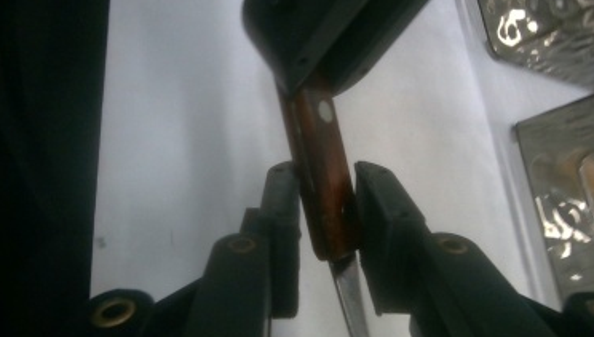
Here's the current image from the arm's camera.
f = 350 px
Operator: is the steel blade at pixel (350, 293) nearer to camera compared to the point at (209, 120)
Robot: Yes
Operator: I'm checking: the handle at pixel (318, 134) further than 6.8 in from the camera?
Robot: No
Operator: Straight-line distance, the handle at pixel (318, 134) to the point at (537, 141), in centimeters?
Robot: 20.7 cm
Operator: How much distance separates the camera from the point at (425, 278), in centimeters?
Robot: 6.3 cm
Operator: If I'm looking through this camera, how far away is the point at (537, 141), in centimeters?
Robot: 22.2 cm
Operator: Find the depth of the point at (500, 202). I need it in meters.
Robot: 0.209 m
